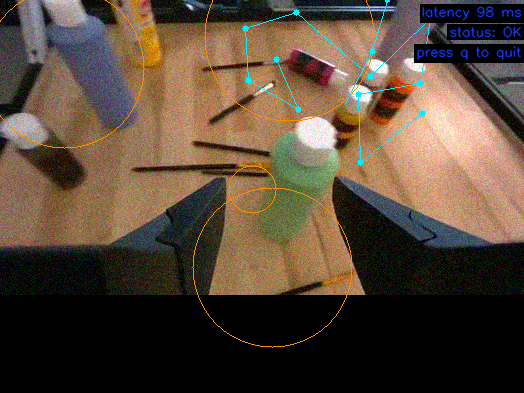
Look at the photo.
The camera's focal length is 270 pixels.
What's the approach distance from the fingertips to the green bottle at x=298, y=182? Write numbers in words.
sixty-seven millimetres
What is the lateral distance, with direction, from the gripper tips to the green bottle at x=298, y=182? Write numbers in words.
right by fifteen millimetres
